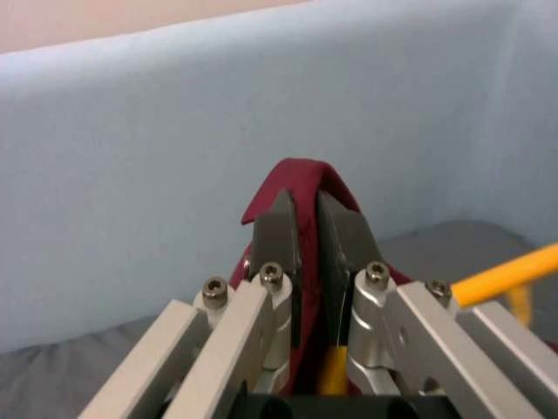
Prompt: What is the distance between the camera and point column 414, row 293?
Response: Approximately 7.8 cm.

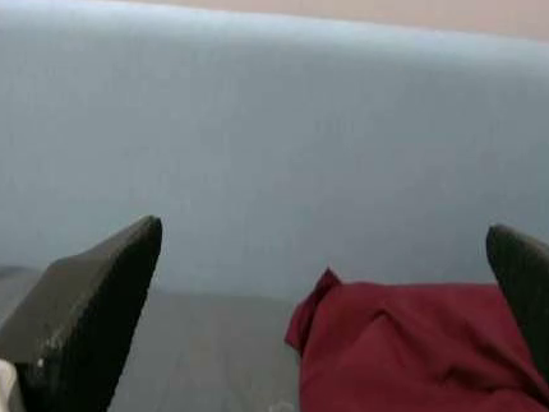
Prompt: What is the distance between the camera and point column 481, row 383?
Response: Approximately 39.8 cm.

